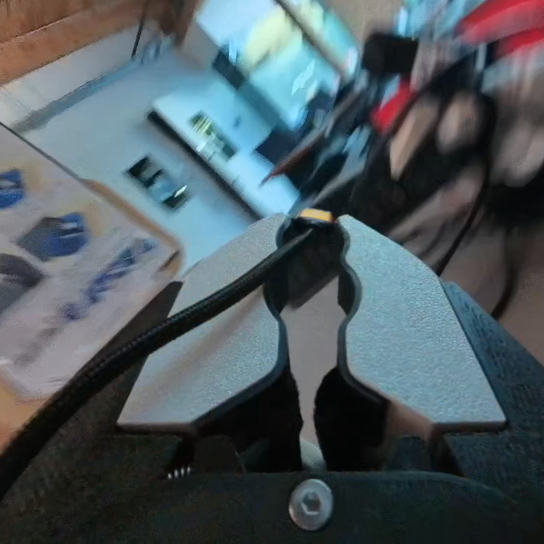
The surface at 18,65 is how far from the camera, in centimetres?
Close to 403.7 centimetres.
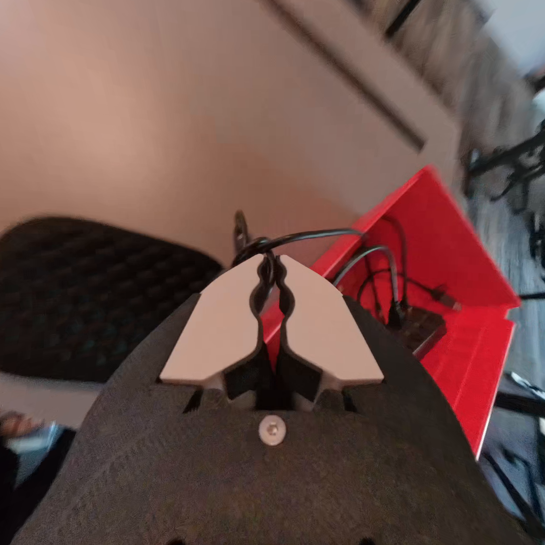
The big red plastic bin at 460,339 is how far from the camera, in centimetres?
Close to 29.2 centimetres.
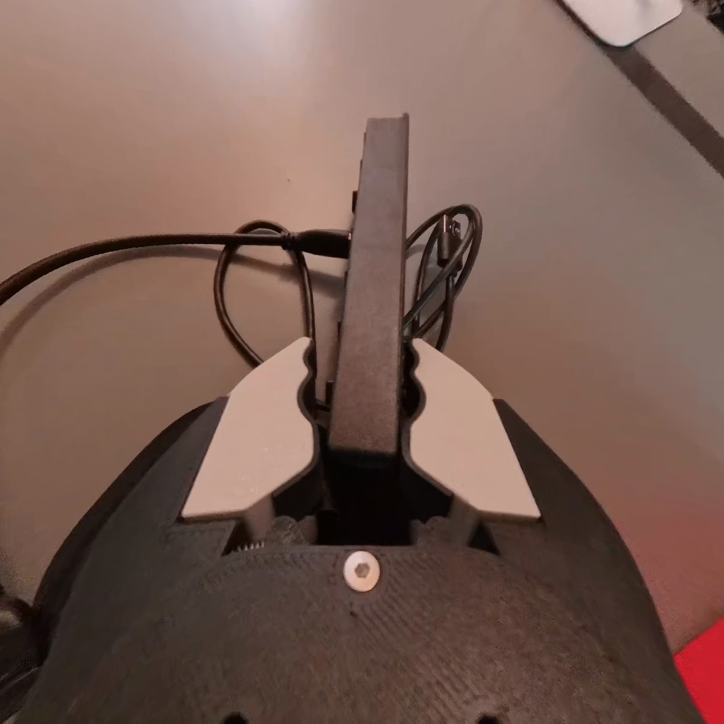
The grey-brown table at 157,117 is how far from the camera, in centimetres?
Close to 17.6 centimetres.
